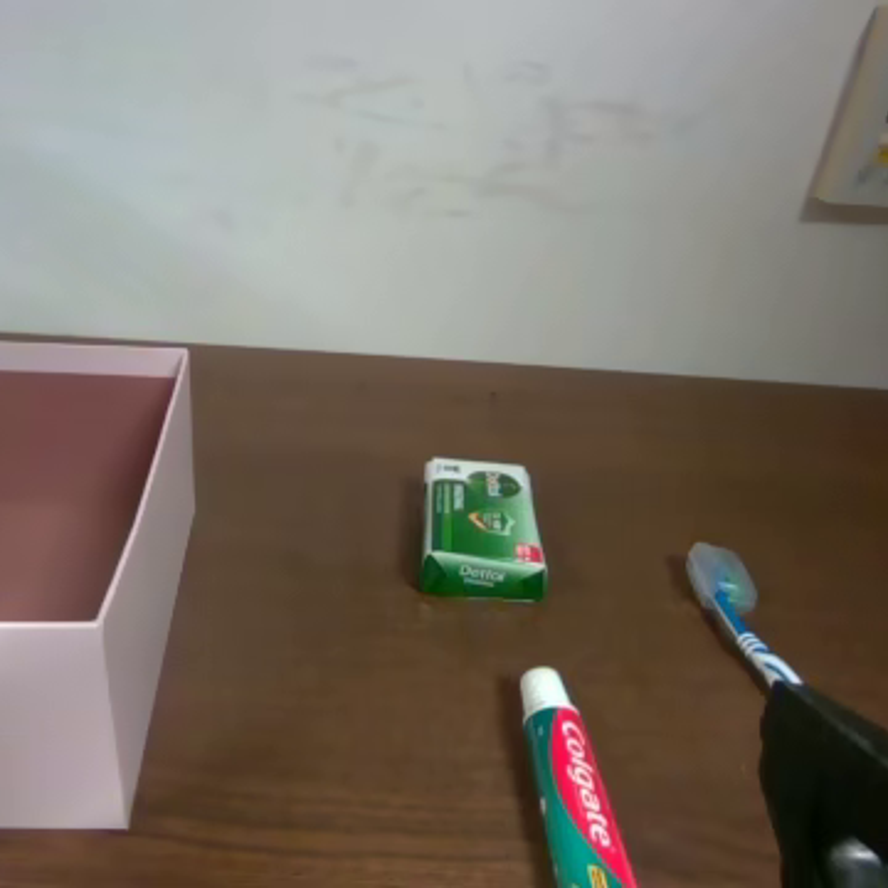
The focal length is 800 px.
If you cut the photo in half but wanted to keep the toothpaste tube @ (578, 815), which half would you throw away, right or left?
Left.

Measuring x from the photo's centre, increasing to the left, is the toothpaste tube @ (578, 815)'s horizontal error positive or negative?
Negative.

